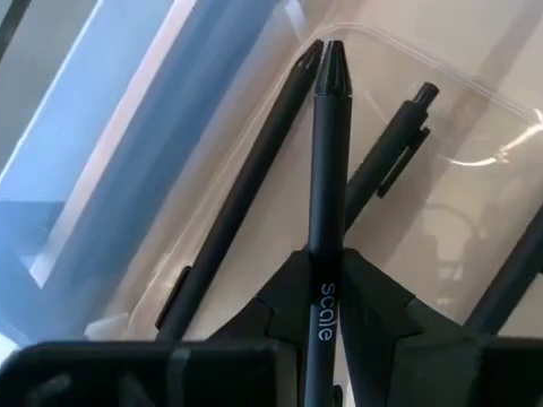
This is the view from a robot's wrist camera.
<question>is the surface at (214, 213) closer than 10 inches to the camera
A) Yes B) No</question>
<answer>A</answer>
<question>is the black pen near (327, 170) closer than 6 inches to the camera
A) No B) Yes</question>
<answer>B</answer>
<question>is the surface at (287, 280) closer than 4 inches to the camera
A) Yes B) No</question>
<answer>A</answer>
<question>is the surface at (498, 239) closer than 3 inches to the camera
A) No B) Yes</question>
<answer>A</answer>
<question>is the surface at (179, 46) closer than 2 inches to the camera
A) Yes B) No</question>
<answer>B</answer>
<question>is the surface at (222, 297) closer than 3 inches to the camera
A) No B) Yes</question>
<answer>A</answer>
